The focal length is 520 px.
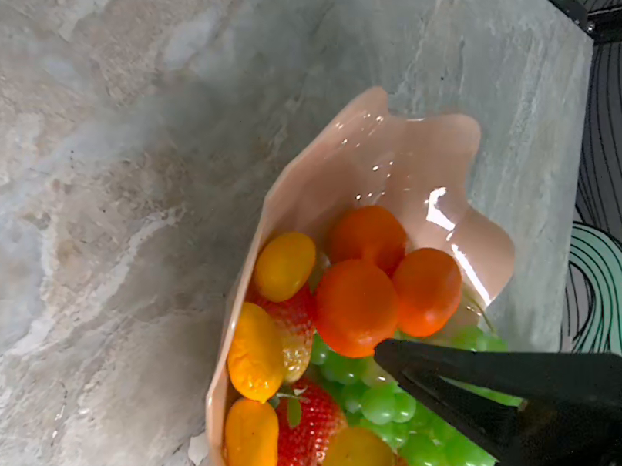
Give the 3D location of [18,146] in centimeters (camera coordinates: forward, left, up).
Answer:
(17.6, 10.6, 2.9)

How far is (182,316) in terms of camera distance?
9.30 inches

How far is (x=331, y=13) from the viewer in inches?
11.98

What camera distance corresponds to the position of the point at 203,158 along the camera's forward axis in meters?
0.241

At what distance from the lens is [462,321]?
0.330 meters

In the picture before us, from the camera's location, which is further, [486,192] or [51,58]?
[486,192]

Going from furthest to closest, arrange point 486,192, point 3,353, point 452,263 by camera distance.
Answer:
point 486,192 > point 452,263 > point 3,353

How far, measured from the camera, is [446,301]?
10.84 inches

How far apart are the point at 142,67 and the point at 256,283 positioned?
9.9 centimetres

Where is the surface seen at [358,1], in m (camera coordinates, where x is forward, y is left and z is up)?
(0.322, -0.025, 0.127)

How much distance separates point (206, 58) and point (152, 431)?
0.535 feet

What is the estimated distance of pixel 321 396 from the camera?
0.275 meters

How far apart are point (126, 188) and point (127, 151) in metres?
0.014

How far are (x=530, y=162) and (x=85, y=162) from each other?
460mm

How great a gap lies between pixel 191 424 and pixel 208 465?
25mm

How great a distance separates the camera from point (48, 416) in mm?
189

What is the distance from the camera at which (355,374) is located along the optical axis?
28.1cm

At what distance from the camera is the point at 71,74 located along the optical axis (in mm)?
190

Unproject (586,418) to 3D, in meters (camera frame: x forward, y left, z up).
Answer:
(0.185, -0.090, -0.059)

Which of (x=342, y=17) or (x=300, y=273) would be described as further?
(x=342, y=17)

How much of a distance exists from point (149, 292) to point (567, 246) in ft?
1.839

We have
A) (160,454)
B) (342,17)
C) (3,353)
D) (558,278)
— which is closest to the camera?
(3,353)

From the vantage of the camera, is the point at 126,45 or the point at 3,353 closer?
the point at 3,353
